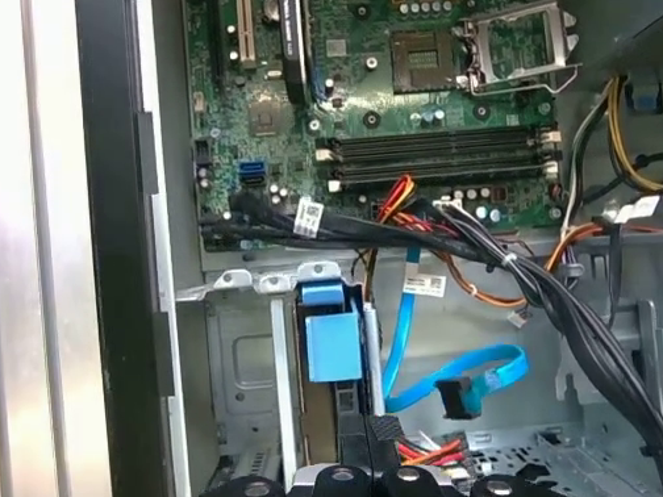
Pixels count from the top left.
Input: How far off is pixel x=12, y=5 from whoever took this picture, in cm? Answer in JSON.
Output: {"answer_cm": 36.5}
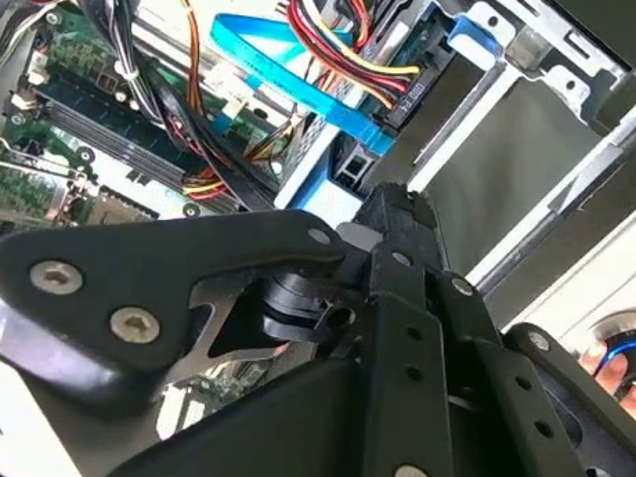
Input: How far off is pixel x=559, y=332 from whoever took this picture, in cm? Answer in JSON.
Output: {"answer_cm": 45.3}
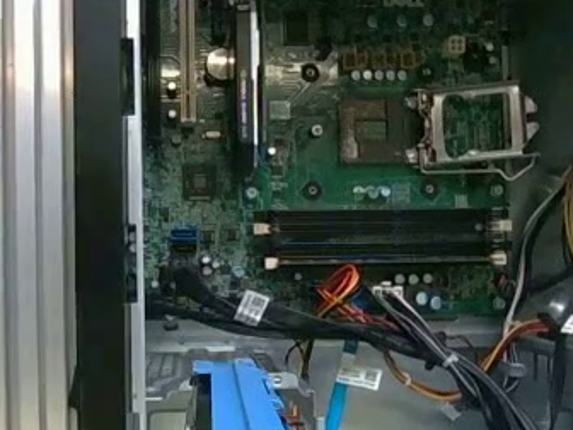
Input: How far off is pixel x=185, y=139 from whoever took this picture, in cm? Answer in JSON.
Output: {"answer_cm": 42.5}
